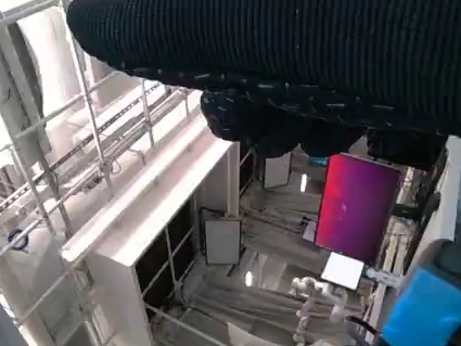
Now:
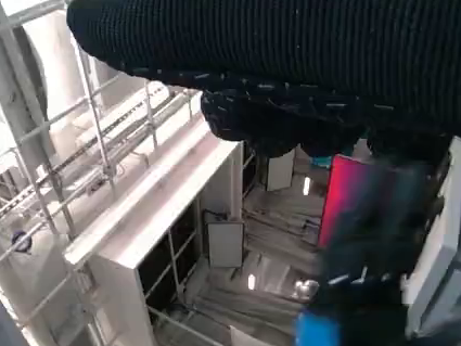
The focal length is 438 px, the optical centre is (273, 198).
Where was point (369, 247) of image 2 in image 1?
moved
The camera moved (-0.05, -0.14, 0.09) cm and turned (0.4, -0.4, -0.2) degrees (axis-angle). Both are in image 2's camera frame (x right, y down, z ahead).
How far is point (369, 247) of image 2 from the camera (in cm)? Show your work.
Same point in image 1: it moved, so can't triangulate
Depth ~ 22.2 cm
